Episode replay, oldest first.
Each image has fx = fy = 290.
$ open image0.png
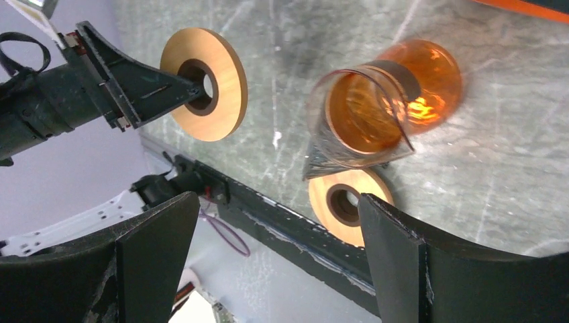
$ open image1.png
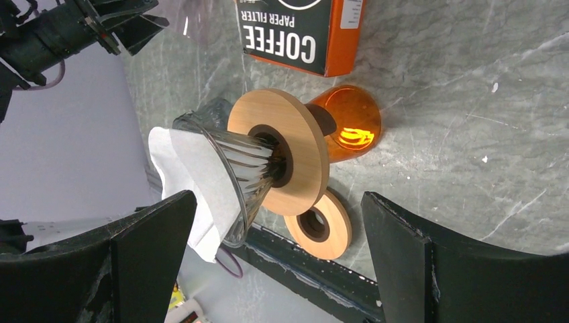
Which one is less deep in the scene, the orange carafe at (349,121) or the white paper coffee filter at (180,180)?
white paper coffee filter

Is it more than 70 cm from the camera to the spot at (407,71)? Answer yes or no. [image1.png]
No.

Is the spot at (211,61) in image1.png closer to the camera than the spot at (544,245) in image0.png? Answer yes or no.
No.

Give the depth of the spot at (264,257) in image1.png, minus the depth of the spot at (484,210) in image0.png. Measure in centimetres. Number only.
30.4

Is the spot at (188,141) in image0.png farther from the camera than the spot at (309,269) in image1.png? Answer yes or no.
Yes.

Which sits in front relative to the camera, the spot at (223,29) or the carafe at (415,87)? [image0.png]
carafe at (415,87)

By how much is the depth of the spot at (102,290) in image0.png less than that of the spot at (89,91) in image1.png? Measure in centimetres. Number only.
68.0

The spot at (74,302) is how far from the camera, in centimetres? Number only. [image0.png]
6.4

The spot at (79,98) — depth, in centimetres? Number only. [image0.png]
27.1

